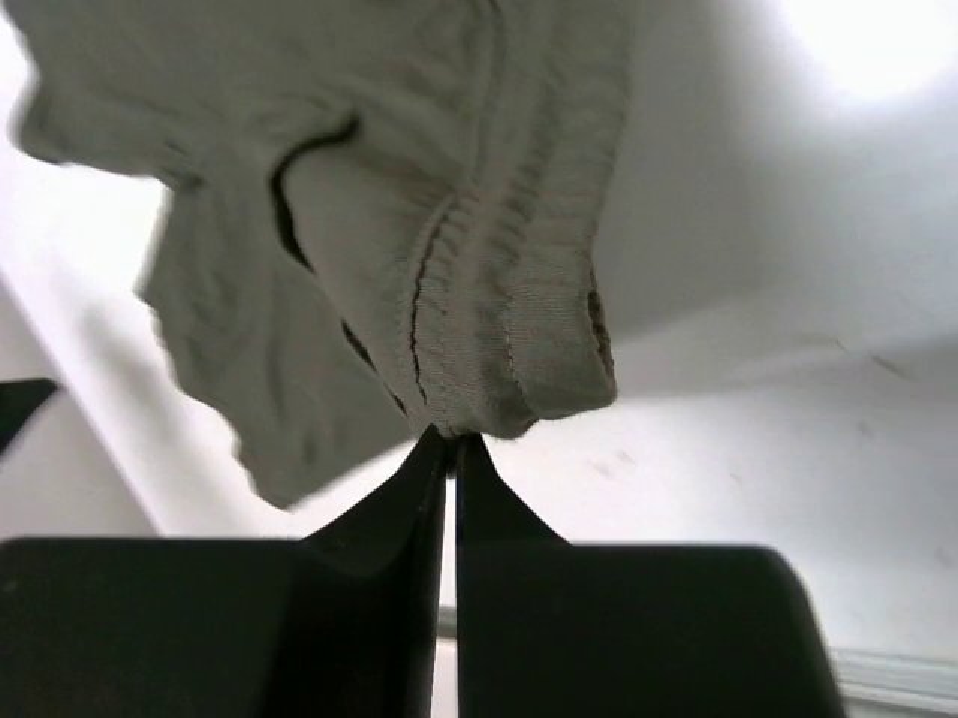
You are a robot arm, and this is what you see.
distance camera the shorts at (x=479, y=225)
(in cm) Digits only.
16.5
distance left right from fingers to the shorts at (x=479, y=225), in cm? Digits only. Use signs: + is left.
-0.6
